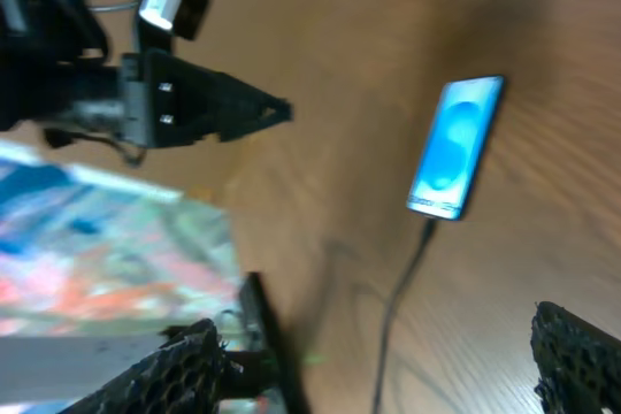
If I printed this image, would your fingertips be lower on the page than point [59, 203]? Yes.
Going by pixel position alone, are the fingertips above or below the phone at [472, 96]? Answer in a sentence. In the camera image, the fingertips are below the phone at [472, 96].
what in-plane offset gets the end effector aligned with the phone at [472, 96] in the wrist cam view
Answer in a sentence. Pointing the fingers straight at the phone at [472, 96] calls for a shift of 11.2 cm to the right and 1.2 cm up.
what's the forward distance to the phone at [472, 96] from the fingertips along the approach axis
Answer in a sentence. Projected onto the approach axis, the distance from the fingertips to the phone at [472, 96] comes to 33.7 cm.
